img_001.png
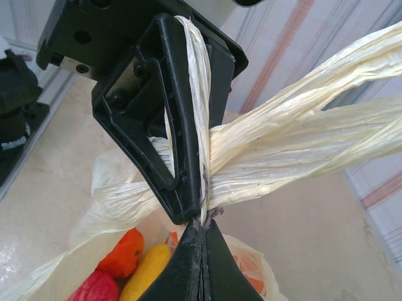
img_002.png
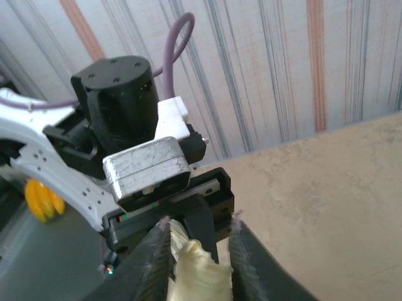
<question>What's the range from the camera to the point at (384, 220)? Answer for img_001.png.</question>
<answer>Roughly 57.1 cm from the viewpoint.</answer>
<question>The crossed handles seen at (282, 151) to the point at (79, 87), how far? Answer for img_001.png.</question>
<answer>Roughly 58.5 cm in a straight line.</answer>
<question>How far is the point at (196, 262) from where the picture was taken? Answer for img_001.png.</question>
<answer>I'd say 6.4 cm.</answer>
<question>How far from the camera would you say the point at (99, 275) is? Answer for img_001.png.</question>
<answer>28.5 cm or so.</answer>
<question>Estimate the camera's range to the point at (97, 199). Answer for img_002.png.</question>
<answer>Approximately 44.7 cm.</answer>
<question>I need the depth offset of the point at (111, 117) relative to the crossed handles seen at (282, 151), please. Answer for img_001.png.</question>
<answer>2.9 cm farther.</answer>
